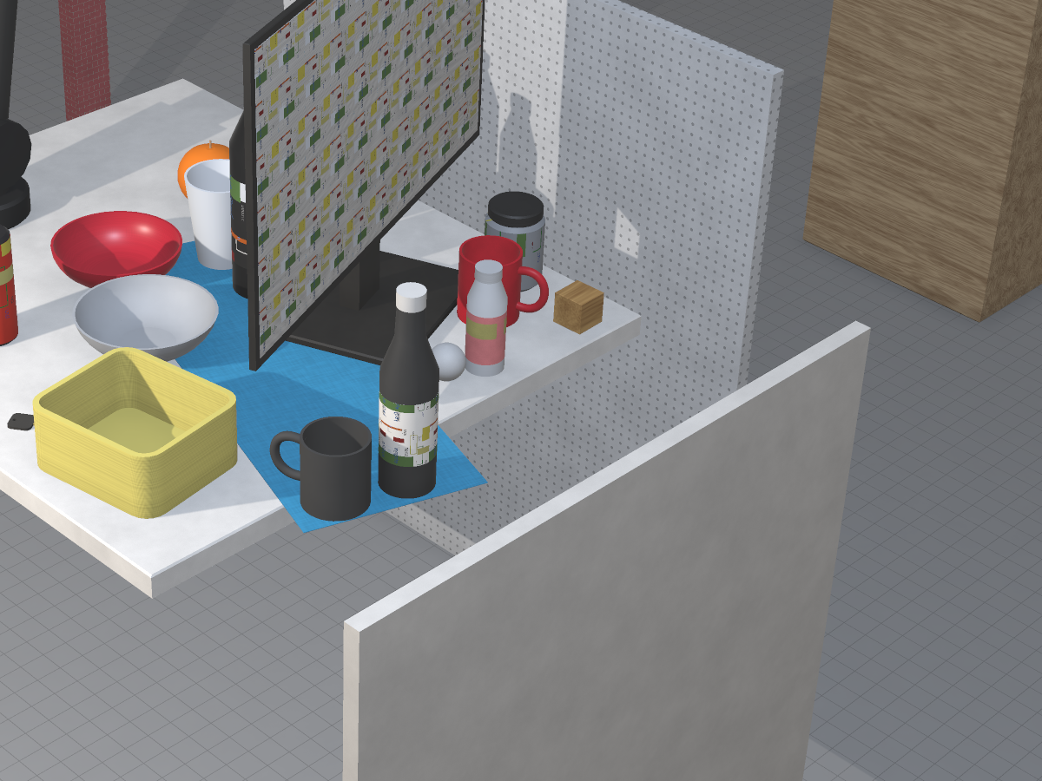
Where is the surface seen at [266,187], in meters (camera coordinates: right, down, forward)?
(-0.254, -0.203, 2.331)

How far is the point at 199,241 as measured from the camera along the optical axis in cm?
274.7

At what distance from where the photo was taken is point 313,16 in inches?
92.06

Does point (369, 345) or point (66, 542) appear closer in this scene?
point (369, 345)

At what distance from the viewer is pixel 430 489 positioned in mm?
2405

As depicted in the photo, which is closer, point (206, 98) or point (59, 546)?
point (206, 98)

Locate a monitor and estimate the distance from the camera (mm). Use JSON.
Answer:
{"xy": [350, 163], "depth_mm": 2521}

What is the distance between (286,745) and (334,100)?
1044mm

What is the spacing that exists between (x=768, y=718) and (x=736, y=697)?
0.325ft

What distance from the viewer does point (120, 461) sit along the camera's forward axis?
2.323 m

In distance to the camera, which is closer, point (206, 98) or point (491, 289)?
point (491, 289)

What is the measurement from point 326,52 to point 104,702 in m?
1.163

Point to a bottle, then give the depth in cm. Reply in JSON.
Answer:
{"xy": [408, 402], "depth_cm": 233.0}

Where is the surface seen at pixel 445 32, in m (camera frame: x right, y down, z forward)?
(-0.086, -0.412, 2.693)

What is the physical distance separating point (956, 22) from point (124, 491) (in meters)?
2.059

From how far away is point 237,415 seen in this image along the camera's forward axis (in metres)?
2.508

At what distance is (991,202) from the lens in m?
4.001

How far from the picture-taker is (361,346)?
2.615m

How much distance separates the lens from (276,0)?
512.9cm
